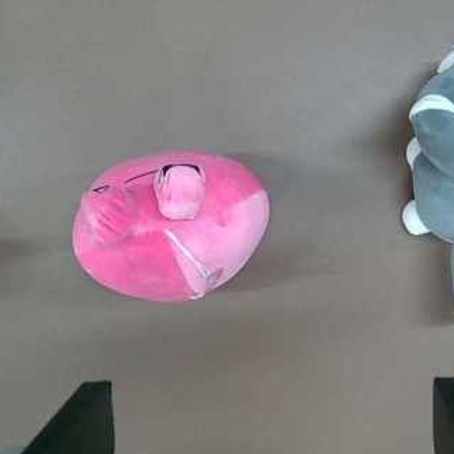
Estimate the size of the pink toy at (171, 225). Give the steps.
Actual size: about 17.8 cm
Edges: (75, 225), (266, 225)
Size in the image = 266 - 75 = 191 px
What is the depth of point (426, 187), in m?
0.55
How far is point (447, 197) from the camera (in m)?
0.53
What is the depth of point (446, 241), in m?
0.56
